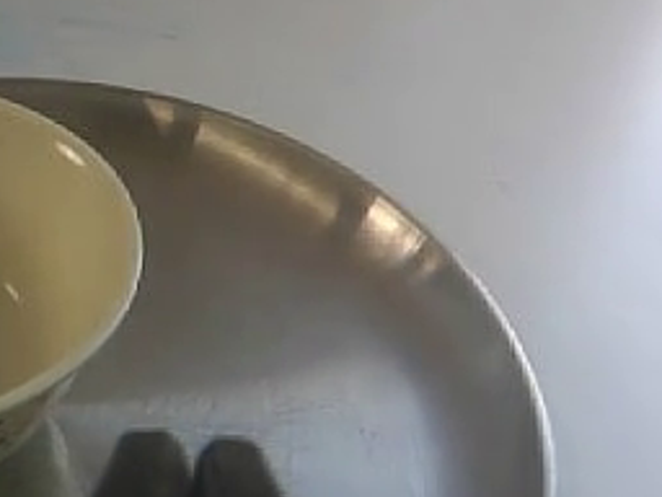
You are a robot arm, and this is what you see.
Tell me if the point at [309, 148] is nearer to the camera than 18 cm. Answer in JSON.
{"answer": false}

what depth is the tray at [402, 330] at
(Unit: centimetres) Answer in JSON.
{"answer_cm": 37.9}

What depth does the camera see the point at [218, 477] at (centimetres)? Answer in JSON.
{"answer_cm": 10.6}

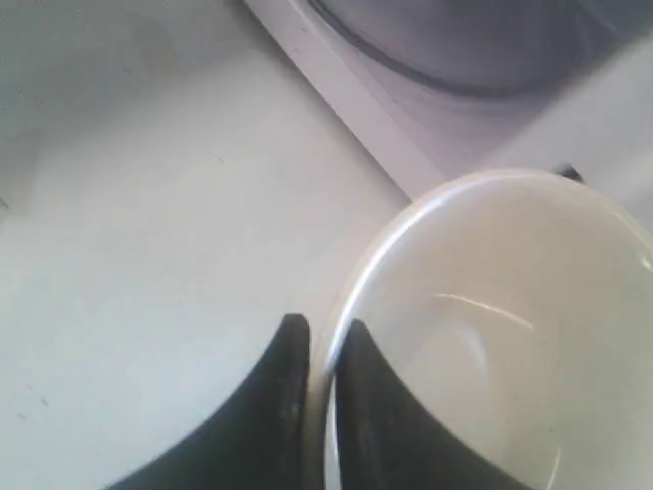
Tell me if the point at [368, 415] is nearer to the camera than 3.6 cm. Answer in JSON.
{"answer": false}

what depth is the point at [385, 443] at
(Unit: centimetres) Answer in JSON.
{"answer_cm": 6.9}

What depth does the camera see the point at [203, 461] at (centimetres)? Answer in JSON.
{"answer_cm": 6.2}

